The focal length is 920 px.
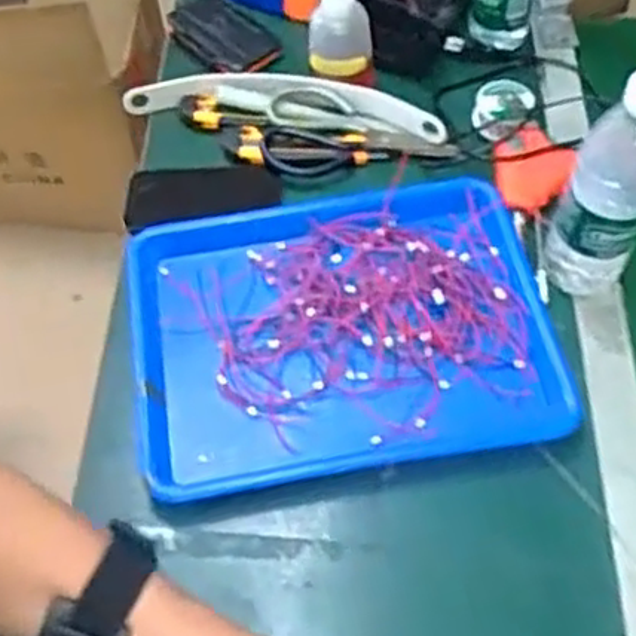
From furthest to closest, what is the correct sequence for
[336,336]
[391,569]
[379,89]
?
[379,89], [336,336], [391,569]

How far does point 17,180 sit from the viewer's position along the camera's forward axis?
157.2cm

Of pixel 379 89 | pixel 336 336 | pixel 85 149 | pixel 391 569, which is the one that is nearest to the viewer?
pixel 391 569

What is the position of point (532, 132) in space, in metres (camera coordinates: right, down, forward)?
(0.198, -0.170, 0.838)

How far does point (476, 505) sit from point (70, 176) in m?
1.097

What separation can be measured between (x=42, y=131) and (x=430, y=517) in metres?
1.029

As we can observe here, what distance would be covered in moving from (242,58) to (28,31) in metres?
0.451

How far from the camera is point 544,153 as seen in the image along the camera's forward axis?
0.825 meters

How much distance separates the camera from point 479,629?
2.193 feet

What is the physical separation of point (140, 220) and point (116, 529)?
1.577ft

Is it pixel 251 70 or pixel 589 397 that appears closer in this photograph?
pixel 589 397

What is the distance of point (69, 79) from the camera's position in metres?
1.339

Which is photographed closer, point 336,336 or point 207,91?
point 336,336

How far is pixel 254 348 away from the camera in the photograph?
2.490 feet

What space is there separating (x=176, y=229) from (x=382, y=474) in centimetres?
27.6

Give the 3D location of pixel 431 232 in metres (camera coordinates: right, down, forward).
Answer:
(0.099, -0.075, 0.801)

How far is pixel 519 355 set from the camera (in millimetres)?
749

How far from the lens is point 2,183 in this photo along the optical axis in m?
1.588

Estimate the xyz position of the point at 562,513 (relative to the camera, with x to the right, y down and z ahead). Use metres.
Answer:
(0.174, 0.138, 0.684)

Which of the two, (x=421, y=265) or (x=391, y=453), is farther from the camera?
(x=421, y=265)

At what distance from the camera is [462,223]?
0.802 metres

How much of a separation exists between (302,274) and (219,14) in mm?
350

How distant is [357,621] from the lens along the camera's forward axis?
2.210 ft
